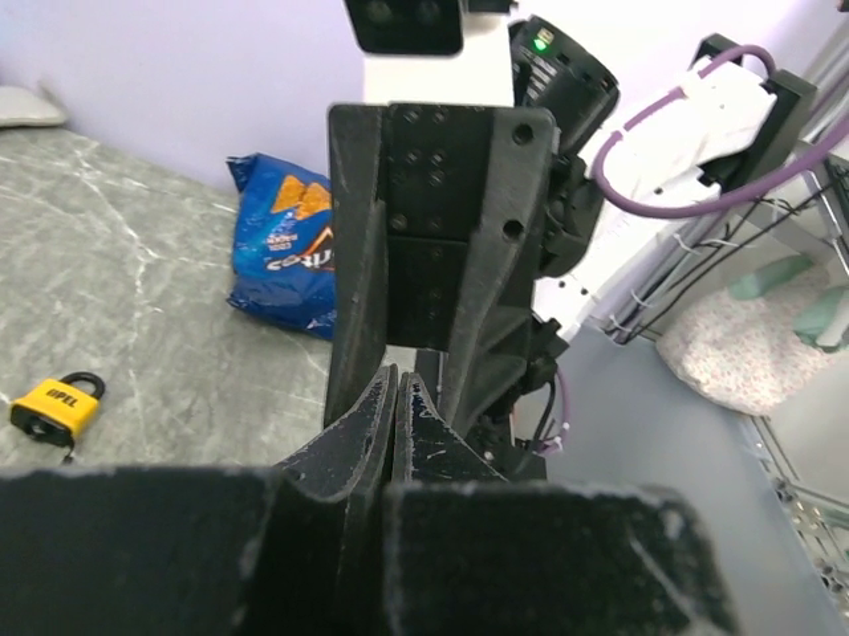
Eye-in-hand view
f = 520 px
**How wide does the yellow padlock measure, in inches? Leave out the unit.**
1.8

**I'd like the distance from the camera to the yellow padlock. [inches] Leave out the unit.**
15.3

